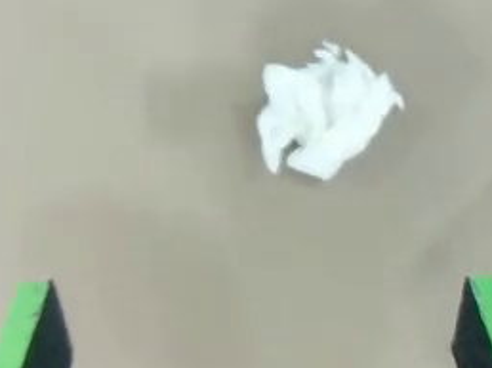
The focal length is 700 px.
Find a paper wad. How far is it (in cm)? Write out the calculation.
Location: (325, 111)
Endpoints: (263, 159), (361, 62)
Apparent span = sqrt((361 - 263)^2 + (159 - 62)^2) = 138 px
Physical span ≈ 7.4 cm
Depth = focal length * physical span / apparent span = 700 * 7.4 / 138 = 37.5 cm
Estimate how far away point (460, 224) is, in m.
0.395
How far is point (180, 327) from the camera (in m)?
0.402
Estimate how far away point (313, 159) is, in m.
0.371
